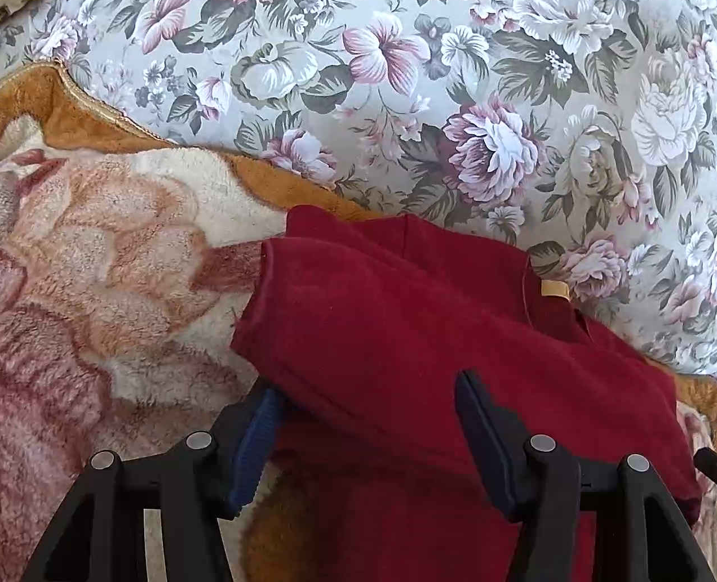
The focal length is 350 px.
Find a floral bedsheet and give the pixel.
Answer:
(429,65)

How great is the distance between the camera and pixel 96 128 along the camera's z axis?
231mm

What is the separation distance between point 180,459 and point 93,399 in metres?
0.09

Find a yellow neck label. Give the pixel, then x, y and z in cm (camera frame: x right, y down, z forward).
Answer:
[553, 289], at (17.0, -0.1, 27.1)

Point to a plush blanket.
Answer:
(63,291)

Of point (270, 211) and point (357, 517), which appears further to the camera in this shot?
point (270, 211)

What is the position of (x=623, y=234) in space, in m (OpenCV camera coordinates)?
(0.244, -0.053, 0.250)

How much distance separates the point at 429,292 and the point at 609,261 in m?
0.22

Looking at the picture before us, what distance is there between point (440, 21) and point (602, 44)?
15.2cm

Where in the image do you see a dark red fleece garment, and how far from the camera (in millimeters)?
(402, 318), 151 millimeters

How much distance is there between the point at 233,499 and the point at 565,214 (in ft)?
0.97

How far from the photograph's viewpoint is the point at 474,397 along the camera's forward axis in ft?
0.32

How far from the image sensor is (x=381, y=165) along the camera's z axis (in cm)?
25.4

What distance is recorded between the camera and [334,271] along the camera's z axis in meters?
0.15

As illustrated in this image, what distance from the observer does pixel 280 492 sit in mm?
126

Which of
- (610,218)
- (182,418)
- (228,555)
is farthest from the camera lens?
(610,218)

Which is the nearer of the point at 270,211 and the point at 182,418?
the point at 182,418

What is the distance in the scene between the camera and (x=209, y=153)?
0.727ft

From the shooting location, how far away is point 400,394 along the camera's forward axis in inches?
5.17

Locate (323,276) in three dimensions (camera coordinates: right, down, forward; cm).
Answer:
(-1.4, -0.6, 14.2)

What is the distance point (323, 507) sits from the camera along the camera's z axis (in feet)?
0.39
